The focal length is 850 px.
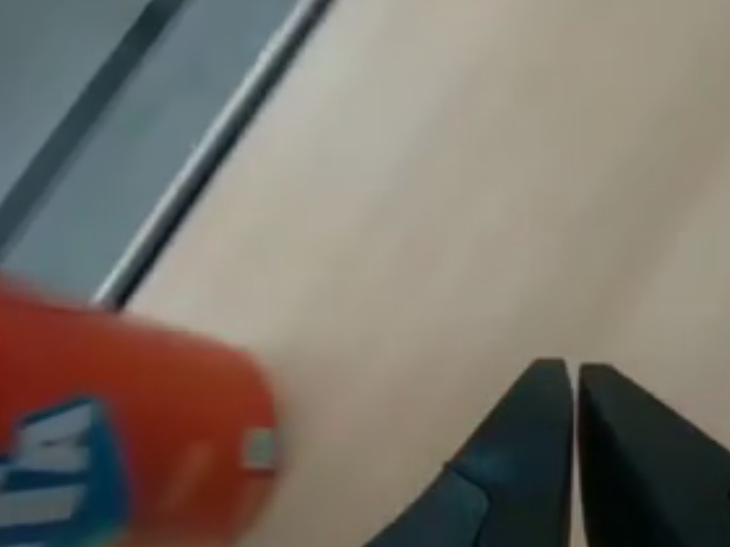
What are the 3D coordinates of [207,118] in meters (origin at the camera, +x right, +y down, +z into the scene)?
(-0.264, -0.268, 1.504)

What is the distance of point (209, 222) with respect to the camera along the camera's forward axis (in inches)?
11.41

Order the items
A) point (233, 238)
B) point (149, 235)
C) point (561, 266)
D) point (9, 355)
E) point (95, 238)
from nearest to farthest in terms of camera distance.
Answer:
point (9, 355), point (561, 266), point (233, 238), point (149, 235), point (95, 238)

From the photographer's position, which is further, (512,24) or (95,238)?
(95,238)

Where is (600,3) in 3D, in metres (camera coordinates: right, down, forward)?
(0.071, -0.082, 0.246)

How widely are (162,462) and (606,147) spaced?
0.142 metres

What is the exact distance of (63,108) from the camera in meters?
1.669

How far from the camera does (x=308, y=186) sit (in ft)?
0.905

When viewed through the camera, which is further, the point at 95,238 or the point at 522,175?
the point at 95,238

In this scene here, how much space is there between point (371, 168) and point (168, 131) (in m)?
1.331

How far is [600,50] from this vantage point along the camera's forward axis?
0.242 m

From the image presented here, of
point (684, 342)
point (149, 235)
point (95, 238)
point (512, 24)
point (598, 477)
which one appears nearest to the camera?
point (598, 477)

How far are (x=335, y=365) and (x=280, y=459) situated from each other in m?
0.031

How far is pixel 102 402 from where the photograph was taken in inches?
7.55

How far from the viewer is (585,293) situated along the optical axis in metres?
0.226

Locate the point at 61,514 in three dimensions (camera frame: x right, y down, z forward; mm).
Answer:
(-60, 49, 184)

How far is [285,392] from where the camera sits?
0.260m

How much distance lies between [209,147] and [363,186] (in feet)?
0.294

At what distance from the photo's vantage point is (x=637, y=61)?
0.236m

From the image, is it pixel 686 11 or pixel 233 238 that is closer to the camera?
pixel 686 11

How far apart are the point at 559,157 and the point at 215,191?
0.387 feet

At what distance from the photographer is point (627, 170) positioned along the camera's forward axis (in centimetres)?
22.9

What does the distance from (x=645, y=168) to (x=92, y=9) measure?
167.3 cm
